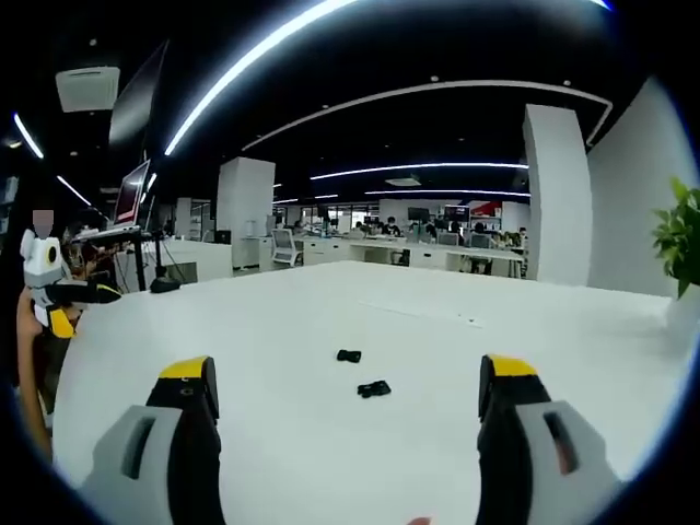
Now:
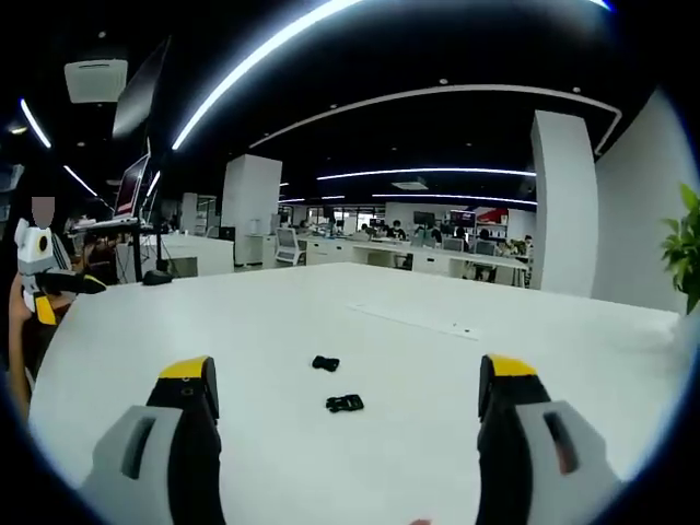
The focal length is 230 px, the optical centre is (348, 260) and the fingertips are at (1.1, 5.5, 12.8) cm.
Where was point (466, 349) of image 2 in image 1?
[472, 337]
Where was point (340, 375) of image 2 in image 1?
[360, 367]
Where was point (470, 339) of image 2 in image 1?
[475, 327]
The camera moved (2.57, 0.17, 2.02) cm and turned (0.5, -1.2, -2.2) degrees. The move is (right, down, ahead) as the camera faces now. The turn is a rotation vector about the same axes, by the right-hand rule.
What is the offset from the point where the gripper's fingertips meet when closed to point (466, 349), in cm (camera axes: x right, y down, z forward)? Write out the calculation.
In image 1: (472, 337)
Lens distortion: too large to triangulate
Estimated depth ≈ 28.3 cm
Right of the camera ≈ 17.0 cm
Down from the camera ≈ 12.9 cm
From the fingertips = (right, down, depth) − fingertips = (17.0, 12.9, 28.3) − (1.1, 5.5, 12.8) = (15.9, 7.4, 15.5) cm
Would the fingertips close on that exact spot? no
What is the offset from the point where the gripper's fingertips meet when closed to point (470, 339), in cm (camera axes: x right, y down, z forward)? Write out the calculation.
In image 1: (475, 327)
Lens distortion: too large to triangulate
Estimated depth ≈ 31.3 cm
Right of the camera ≈ 19.3 cm
Down from the camera ≈ 12.6 cm
From the fingertips = (right, down, depth) − fingertips = (19.3, 12.6, 31.3) − (1.1, 5.5, 12.8) = (18.2, 7.1, 18.5) cm
Would the fingertips close on that exact spot? no
